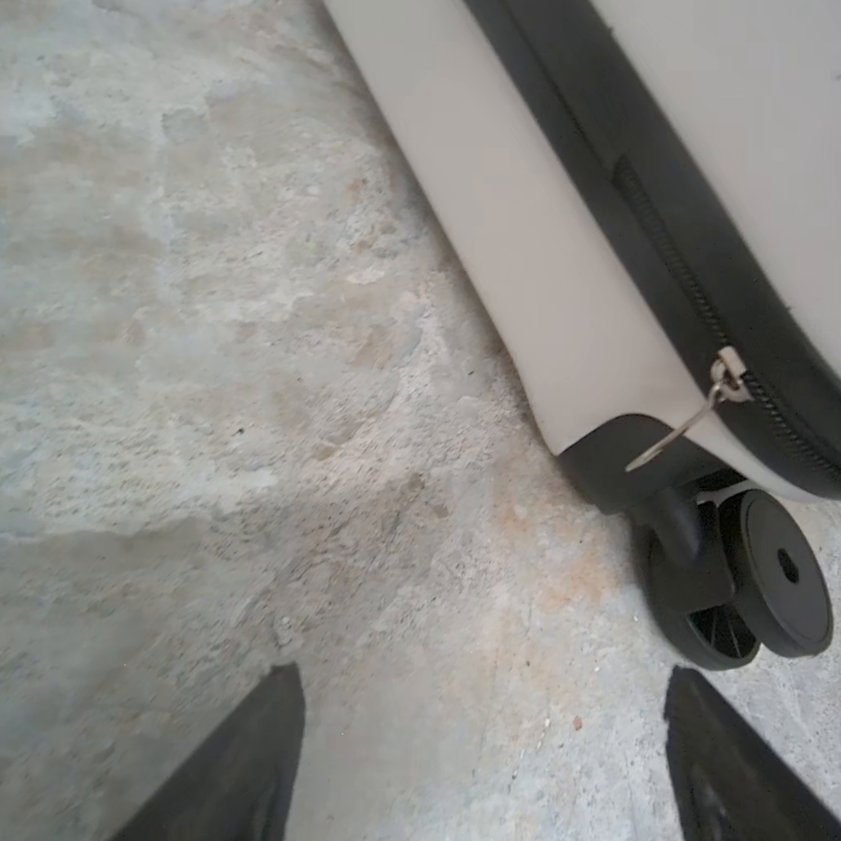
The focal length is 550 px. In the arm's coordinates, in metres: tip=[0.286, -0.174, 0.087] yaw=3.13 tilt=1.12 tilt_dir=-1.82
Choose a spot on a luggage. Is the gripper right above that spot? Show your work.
Luggage: at (786, 73)
Where the gripper would land: (348, 732)
Error right in the picture ≈ 0.035 m
Error up in the picture ≈ 0.101 m
Picture right, in the arm's axes = (cos(yaw), sin(yaw)) = (cos(3.13), sin(3.13)) = (-1.000, 0.012)
Picture up, in the arm's axes = (-sin(yaw), cos(yaw)) = (-0.012, -1.000)
Move = error right × picture right + error up × picture up = 0.035 × (-1.000, 0.012) + 0.101 × (-0.012, -1.000) = (-0.036, -0.101) m
New position = tip + move = (0.286, -0.174) + (-0.036, -0.101) = (0.250, -0.275) m
Distance to move = √((-0.036)² + (-0.101)²) = 0.107 m
Lined up (within 0.02 m)? 0.107 ≥ 0.02, so no
